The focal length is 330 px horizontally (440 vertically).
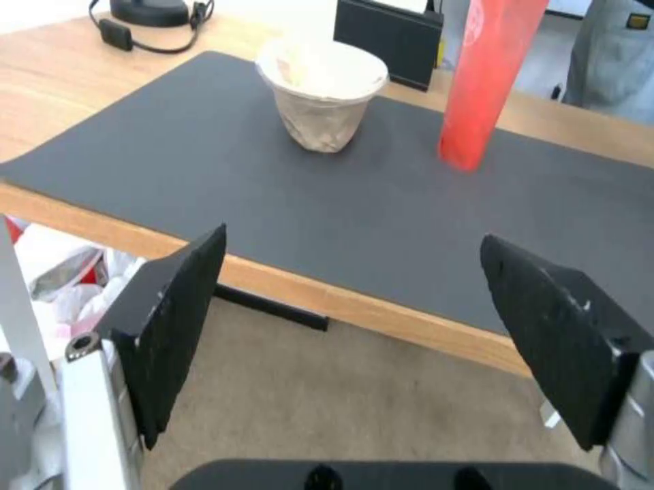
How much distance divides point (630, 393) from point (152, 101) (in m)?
0.454

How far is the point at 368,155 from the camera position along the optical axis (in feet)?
1.329

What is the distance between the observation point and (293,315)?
1281 mm

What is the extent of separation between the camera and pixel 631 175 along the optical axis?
19.58 inches

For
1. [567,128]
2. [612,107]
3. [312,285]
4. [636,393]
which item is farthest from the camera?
[612,107]

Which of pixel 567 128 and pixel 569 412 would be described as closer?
pixel 569 412

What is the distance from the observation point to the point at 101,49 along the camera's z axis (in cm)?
48.0

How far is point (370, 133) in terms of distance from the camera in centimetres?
45.0

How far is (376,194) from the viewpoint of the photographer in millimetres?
351

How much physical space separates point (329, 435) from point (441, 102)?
81.0cm

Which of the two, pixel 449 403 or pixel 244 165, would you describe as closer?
pixel 244 165

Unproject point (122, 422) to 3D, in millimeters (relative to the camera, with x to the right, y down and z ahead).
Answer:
(-44, 30, 70)

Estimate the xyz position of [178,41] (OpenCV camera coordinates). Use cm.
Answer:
(-25.5, -26.2, 57.3)

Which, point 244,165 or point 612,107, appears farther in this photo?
point 612,107

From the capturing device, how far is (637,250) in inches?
13.69

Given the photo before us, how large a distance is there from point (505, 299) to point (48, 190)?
1.064 ft

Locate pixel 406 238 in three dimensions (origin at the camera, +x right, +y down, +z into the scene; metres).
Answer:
(0.075, -0.002, 0.308)

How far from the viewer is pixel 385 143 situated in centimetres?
43.7

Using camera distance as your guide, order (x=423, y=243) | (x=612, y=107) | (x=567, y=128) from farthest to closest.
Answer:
(x=612, y=107) > (x=567, y=128) > (x=423, y=243)

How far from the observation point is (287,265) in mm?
260

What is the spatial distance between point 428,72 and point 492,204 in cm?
32.9

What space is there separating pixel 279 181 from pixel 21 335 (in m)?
0.364

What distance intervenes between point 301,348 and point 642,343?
119.1cm
